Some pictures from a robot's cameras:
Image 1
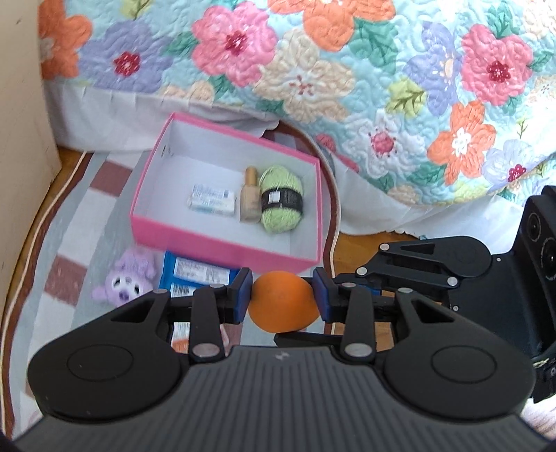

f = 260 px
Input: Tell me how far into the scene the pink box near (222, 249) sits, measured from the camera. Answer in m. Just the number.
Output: 0.357
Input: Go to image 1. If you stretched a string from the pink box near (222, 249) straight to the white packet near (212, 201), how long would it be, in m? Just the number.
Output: 0.122
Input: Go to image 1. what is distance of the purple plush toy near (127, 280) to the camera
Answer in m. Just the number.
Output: 0.312
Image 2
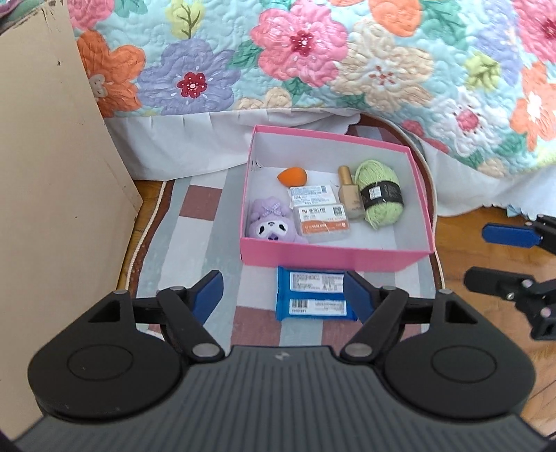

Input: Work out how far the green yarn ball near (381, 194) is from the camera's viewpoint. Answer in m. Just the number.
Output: 0.420
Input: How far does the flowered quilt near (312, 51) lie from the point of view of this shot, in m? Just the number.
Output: 0.342
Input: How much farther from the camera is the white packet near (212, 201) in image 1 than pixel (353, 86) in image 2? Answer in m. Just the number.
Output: 0.083
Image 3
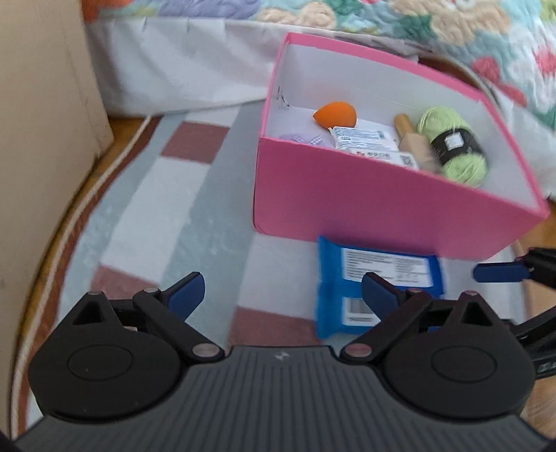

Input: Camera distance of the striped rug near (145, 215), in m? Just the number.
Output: 0.223
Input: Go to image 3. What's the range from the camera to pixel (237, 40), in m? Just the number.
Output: 0.270
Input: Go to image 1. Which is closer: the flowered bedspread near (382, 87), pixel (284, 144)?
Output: flowered bedspread near (382, 87)
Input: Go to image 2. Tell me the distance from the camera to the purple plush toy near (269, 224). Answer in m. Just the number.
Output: 0.405
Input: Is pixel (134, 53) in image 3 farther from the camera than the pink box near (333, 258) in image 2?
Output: no
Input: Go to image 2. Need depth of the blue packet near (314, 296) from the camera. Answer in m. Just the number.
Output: 0.379
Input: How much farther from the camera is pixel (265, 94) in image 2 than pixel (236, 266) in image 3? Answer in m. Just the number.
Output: 0.209
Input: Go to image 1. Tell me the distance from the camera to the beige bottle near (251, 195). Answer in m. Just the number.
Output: 0.477
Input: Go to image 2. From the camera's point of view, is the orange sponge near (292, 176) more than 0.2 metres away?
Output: yes
